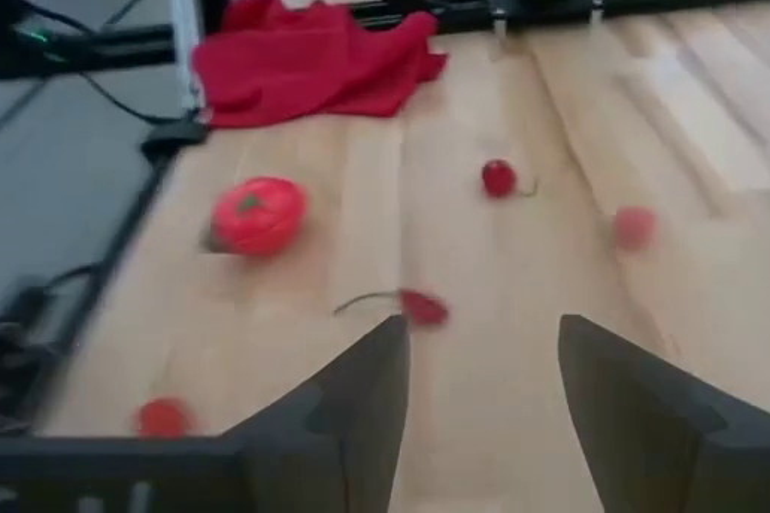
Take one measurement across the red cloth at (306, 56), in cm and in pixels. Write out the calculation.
Real span ~ 22.8 cm
Edge pixels: (193, 65), (429, 47)
Span in pixels = sqrt((429 - 193)**2 + (65 - 47)**2) = 237 px
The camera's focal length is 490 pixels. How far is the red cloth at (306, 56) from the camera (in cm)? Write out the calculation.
Distance from the camera = focal length * real span / span in pixels = 490 * 22.8 / 237 = 47.1 cm
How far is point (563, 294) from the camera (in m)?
0.288
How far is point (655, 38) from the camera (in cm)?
50.3
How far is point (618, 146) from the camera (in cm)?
38.2
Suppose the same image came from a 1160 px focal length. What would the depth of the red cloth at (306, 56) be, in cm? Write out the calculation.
Distance from the camera = focal length * real span / span in pixels = 1160 * 22.8 / 237 = 111.6 cm
